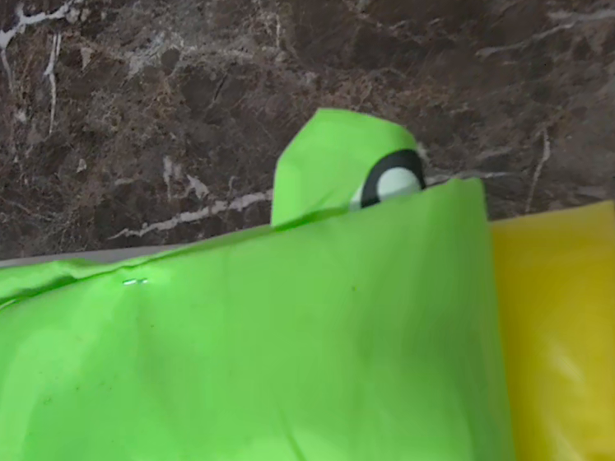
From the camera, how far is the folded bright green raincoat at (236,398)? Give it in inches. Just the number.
6.1

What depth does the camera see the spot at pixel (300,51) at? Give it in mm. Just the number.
323

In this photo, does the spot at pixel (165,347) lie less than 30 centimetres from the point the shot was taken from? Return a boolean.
True

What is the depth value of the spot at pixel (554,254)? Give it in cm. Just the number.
13.0

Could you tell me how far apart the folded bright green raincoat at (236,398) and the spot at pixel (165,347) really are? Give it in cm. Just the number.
3.0

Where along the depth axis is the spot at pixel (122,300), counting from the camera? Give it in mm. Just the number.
186

